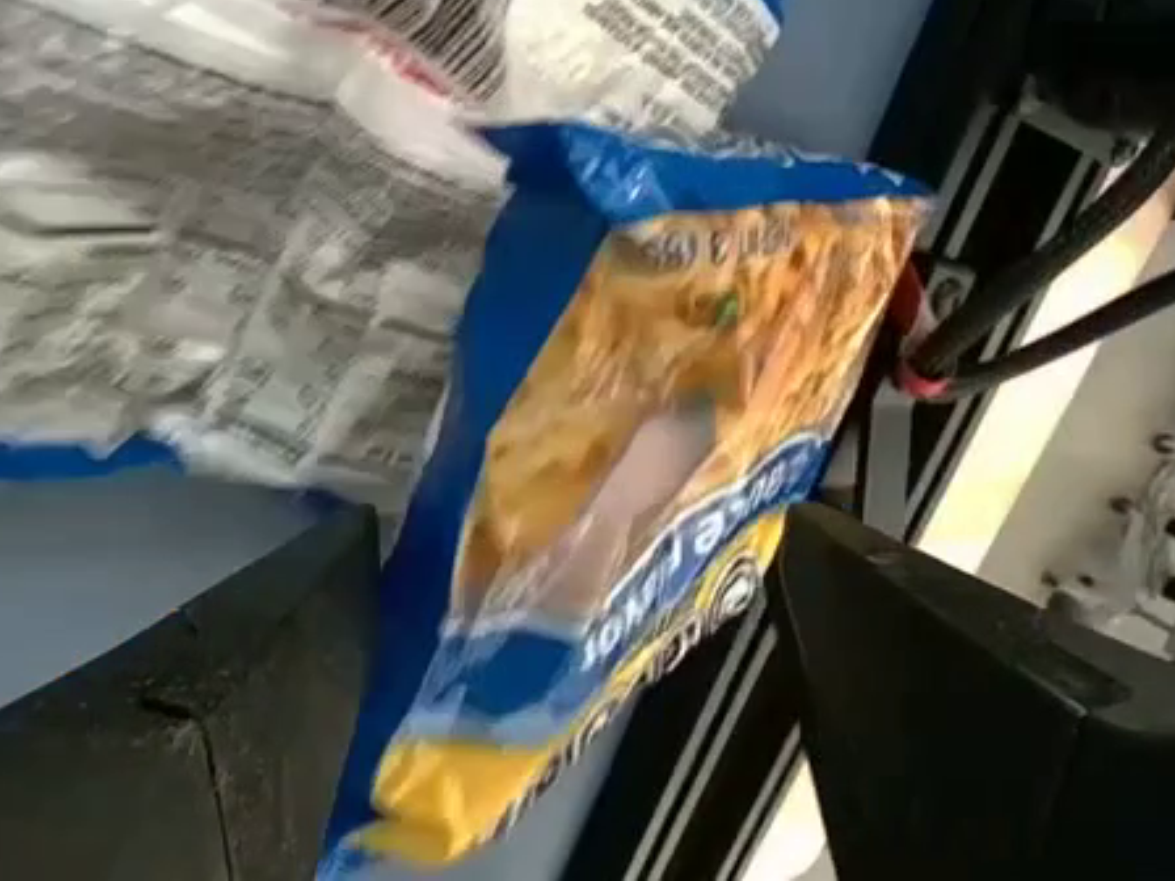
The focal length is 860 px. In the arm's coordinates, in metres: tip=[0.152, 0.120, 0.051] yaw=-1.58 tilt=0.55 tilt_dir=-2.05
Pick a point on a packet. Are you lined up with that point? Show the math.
Packet: pixel (693, 266)
Where the gripper would land: (602, 555)
Gap right in the image: about 0.015 m
Gap up in the image: about 0.034 m
Image right, in the arm's axes = (cos(yaw), sin(yaw)) = (cos(-1.58), sin(-1.58)) = (-0.009, -1.000)
Image up, in the arm's axes = (-sin(yaw), cos(yaw)) = (1.000, -0.009)
Move = gap right * image right + gap up * image up = 0.015 * (-0.009, -1.000) + 0.034 * (1.000, -0.009) = (0.034, -0.015) m
New position = tip + move = (0.152, 0.120) + (0.034, -0.015) = (0.186, 0.105) m
Length of the move = sqrt(0.034^2 + (-0.015)^2) = 0.037 m
Lined up (within 0.02 m)? 0.037 >= 0.02, so no
